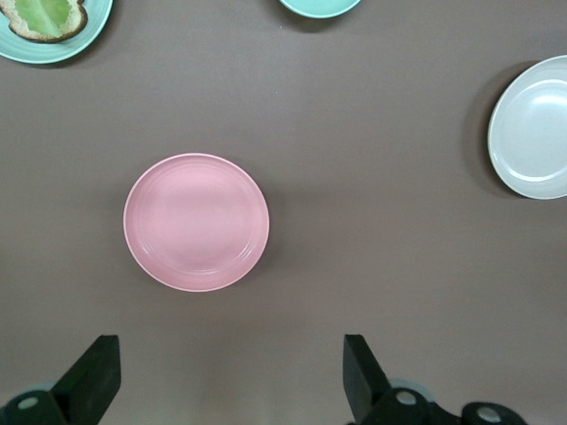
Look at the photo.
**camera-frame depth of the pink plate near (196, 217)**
About 54.2 centimetres.

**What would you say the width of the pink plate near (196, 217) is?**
About 19.7 centimetres.

